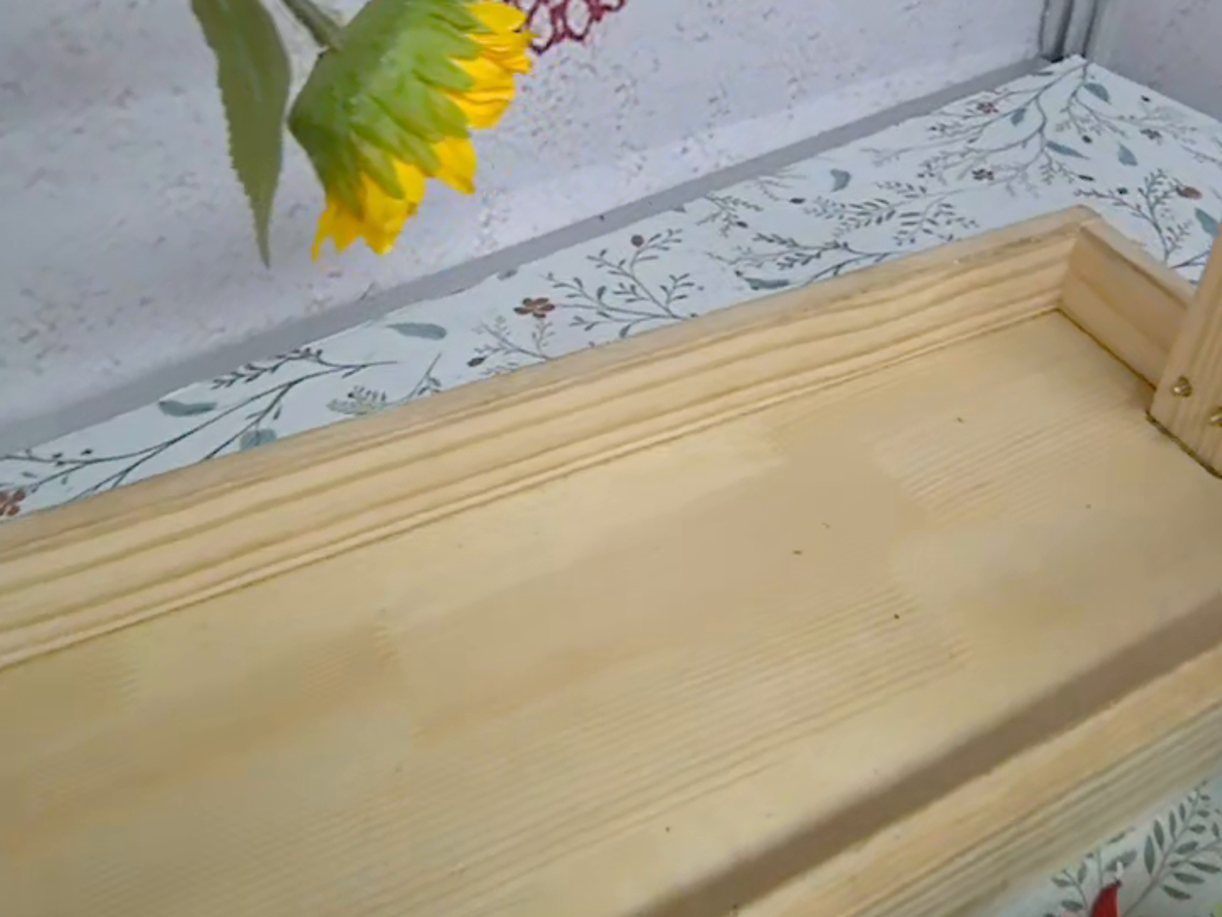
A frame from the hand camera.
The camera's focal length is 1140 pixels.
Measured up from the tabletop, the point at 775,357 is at 3 cm.
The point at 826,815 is 0 cm above the tabletop.
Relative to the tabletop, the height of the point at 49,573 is 3 cm.
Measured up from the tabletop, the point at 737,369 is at 3 cm.
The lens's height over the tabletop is 32 cm.
